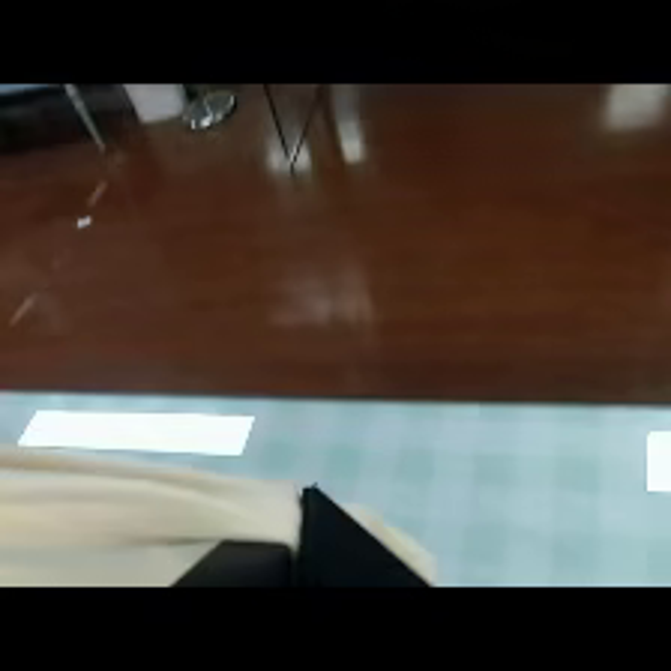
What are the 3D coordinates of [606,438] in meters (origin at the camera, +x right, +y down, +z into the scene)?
(0.301, 0.063, 0.656)

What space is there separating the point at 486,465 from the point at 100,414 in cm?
46.7

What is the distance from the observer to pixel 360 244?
1007mm

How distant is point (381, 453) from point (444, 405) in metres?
0.086

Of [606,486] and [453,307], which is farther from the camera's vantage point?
[453,307]

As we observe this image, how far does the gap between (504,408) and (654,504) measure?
0.161 m

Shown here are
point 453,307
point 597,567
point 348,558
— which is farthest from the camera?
point 453,307

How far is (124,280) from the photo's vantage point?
3.661ft

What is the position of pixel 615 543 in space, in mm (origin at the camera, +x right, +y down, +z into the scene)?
(281, 148, 597)

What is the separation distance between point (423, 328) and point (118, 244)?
59.3 centimetres

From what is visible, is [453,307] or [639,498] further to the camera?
[453,307]

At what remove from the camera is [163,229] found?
3.875ft

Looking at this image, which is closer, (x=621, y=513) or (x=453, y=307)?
(x=621, y=513)

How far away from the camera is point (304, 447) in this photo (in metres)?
0.740

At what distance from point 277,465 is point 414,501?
154mm

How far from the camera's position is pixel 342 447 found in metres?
0.726

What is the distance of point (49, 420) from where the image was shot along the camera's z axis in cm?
87.1

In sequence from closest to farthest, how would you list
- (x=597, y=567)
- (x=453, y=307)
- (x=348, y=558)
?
(x=348, y=558)
(x=597, y=567)
(x=453, y=307)

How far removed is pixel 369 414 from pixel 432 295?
0.237 meters

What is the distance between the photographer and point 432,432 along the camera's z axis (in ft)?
2.325

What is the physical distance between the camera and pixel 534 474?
654 millimetres

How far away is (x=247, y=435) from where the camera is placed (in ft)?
2.530

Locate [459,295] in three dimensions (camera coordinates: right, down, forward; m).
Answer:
(0.217, -0.100, 0.883)
